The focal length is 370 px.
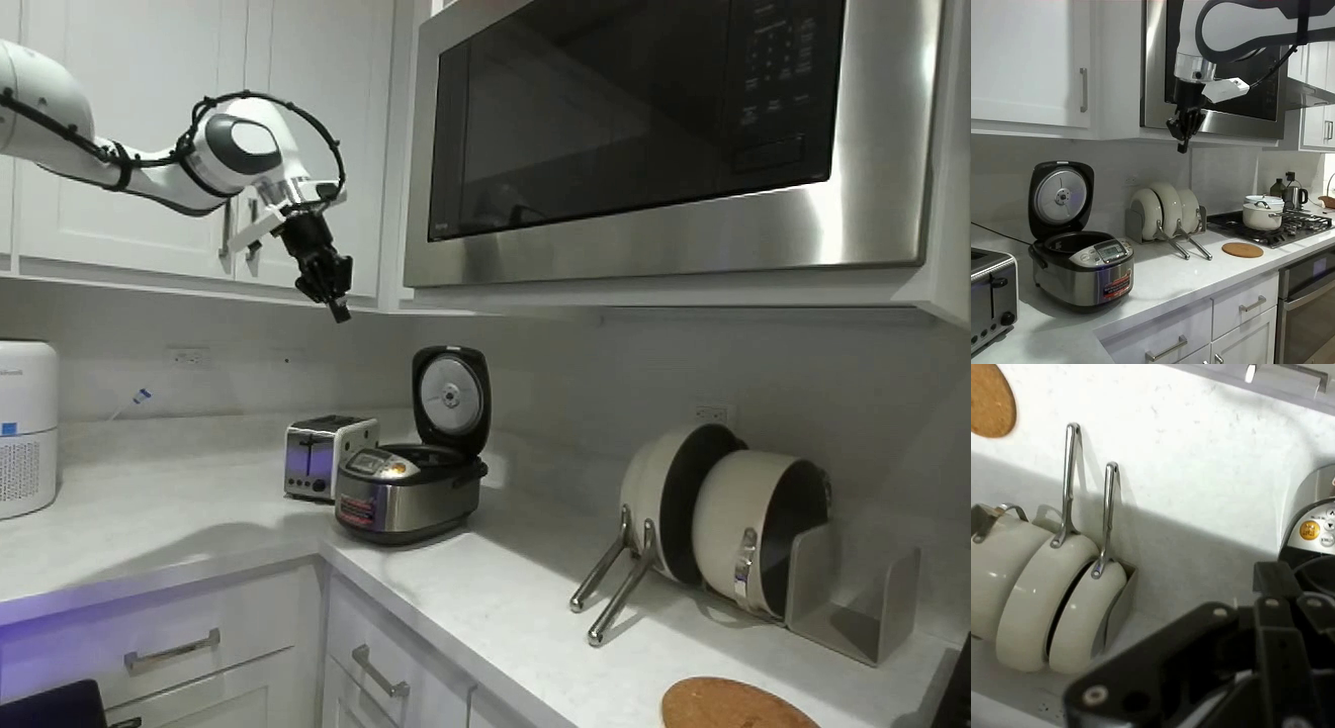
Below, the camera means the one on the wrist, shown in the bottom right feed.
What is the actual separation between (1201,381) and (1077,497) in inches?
15.01

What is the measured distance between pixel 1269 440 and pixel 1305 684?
1.816ft

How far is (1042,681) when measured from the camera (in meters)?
0.86

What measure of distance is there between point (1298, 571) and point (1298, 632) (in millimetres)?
405

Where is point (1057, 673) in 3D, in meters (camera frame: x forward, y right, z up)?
(0.870, -0.211, -0.286)

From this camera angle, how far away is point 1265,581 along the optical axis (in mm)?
142

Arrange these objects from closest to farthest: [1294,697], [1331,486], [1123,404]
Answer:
[1294,697]
[1331,486]
[1123,404]

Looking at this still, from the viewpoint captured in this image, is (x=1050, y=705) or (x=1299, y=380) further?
(x=1050, y=705)

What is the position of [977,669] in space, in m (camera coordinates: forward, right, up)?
(0.875, -0.381, -0.272)

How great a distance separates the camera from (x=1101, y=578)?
757mm

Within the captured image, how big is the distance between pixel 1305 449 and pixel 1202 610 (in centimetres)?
51.8

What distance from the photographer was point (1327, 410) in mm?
520

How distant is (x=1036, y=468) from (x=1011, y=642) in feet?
1.16

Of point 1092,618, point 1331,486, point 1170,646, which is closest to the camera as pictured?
point 1170,646

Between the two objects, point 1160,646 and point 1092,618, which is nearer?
point 1160,646

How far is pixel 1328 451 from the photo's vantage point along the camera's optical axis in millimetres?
543

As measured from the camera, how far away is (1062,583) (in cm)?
71.8

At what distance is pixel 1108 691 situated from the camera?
0.09 m

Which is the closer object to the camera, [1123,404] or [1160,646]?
[1160,646]

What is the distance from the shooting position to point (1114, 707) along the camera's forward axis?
85 mm

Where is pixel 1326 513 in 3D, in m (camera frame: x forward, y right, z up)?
(0.441, 0.217, 0.040)

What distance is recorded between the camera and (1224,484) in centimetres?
65.3

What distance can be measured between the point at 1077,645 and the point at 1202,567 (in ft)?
0.97
